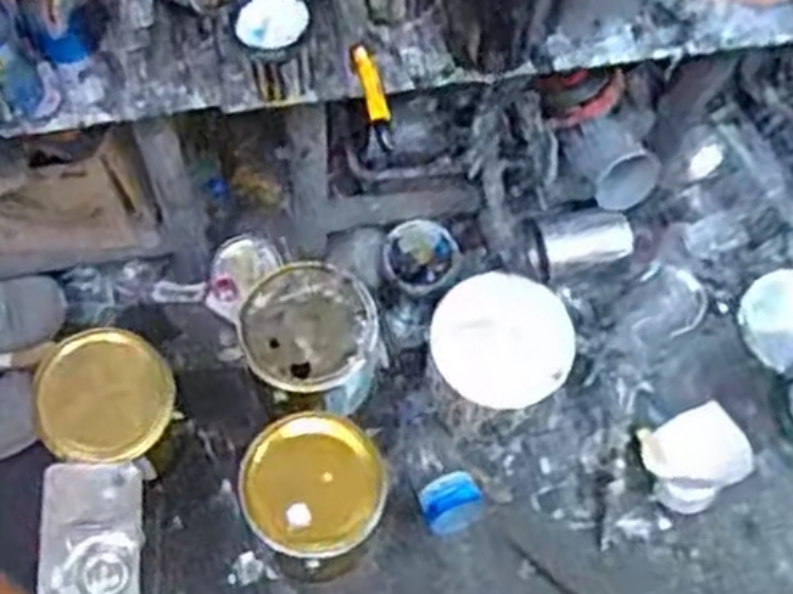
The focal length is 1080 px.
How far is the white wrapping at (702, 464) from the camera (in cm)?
134.1
